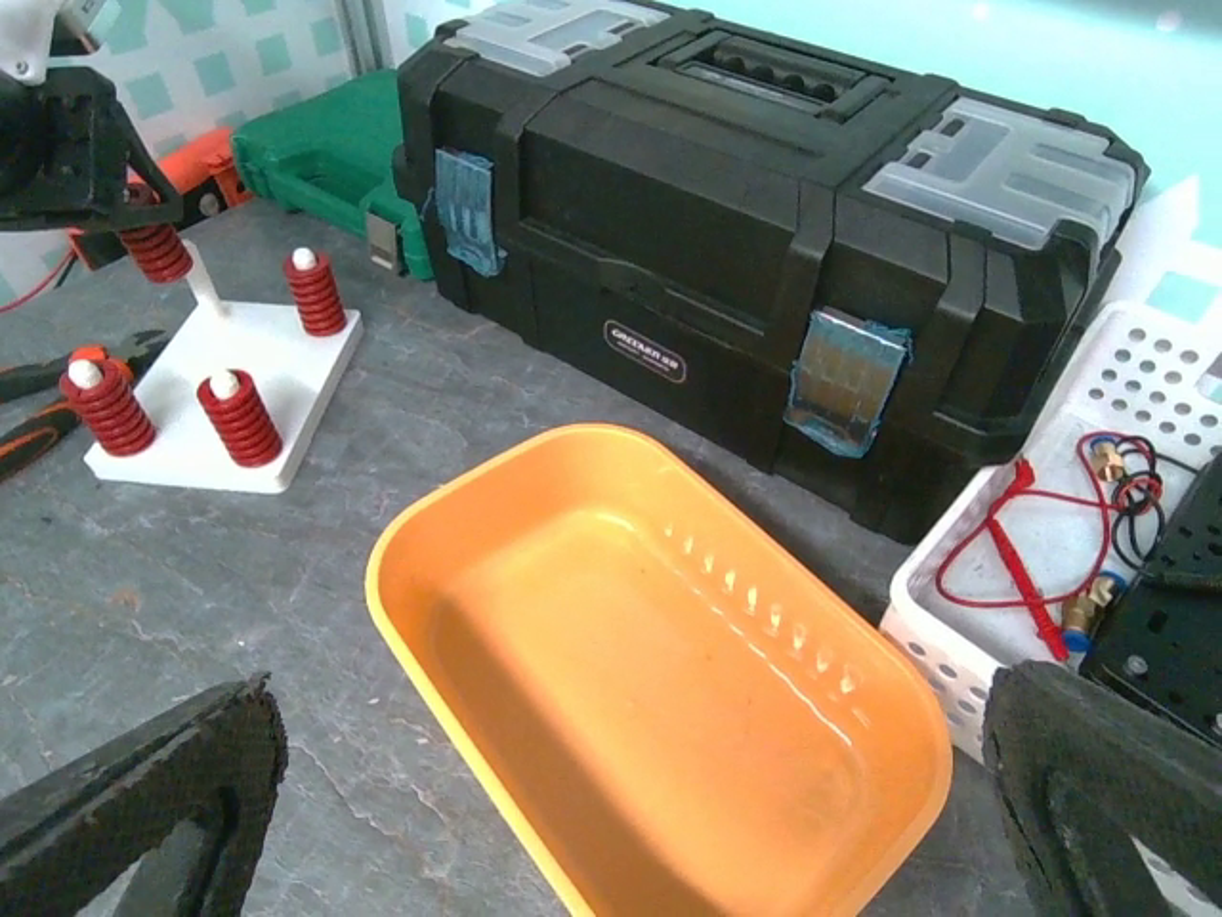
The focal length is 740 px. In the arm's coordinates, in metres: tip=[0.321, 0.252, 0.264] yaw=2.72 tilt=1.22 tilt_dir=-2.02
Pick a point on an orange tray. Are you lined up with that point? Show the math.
Orange tray: at (697, 740)
Where the gripper would land if lowered straight down: below the picture
Gap right in the picture ≈ 0.051 m
Gap up in the picture ≈ 0.097 m
Picture right, in the arm's axes = (cos(yaw), sin(yaw)) = (cos(2.72), sin(2.72)) = (-0.912, 0.409)
Picture up, in the arm's axes = (-sin(yaw), cos(yaw)) = (-0.409, -0.912)
Move = gap right × picture right + gap up × picture up = 0.051 × (-0.912, 0.409) + 0.097 × (-0.409, -0.912) = (-0.086, -0.068) m
New position = tip + move = (0.321, 0.252) + (-0.086, -0.068) = (0.235, 0.184) m
Distance to move = √((-0.086)² + (-0.068)²) = 0.110 m
Lined up (within 0.02 m)? 0.110 ≥ 0.02, so no
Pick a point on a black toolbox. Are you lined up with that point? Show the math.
Black toolbox: at (842, 262)
Where the gripper would land if lowered straight down: below the picture
Gap right in the picture ≈ 0.106 m
Gap up in the picture ≈ 0.246 m
Picture right, in the arm's axes = (cos(yaw), sin(yaw)) = (cos(2.72), sin(2.72)) = (-0.912, 0.409)
Picture up, in the arm's axes = (-sin(yaw), cos(yaw)) = (-0.409, -0.912)
Move = gap right × picture right + gap up × picture up = 0.106 × (-0.912, 0.409) + 0.246 × (-0.409, -0.912) = (-0.197, -0.181) m
New position = tip + move = (0.321, 0.252) + (-0.197, -0.181) = (0.124, 0.071) m
Distance to move = √((-0.197)² + (-0.181)²) = 0.268 m
Lined up (within 0.02 m)? 0.268 ≥ 0.02, so no
